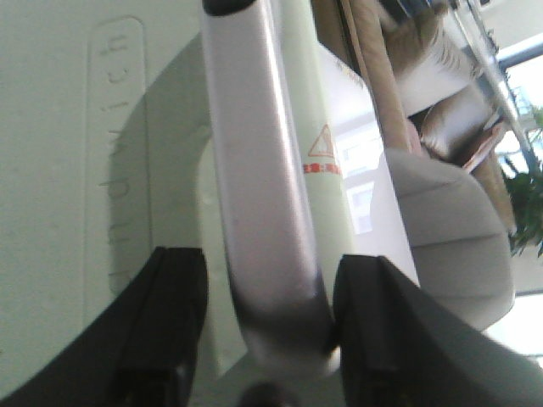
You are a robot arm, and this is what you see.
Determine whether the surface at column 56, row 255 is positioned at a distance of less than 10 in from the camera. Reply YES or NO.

YES

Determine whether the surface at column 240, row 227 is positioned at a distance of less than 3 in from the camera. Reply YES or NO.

NO

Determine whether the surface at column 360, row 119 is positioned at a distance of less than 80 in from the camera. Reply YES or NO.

YES

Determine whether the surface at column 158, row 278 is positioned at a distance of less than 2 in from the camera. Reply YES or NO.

NO

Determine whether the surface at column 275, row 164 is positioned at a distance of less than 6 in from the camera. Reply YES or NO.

YES

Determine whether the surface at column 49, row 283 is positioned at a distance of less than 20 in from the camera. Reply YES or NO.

YES

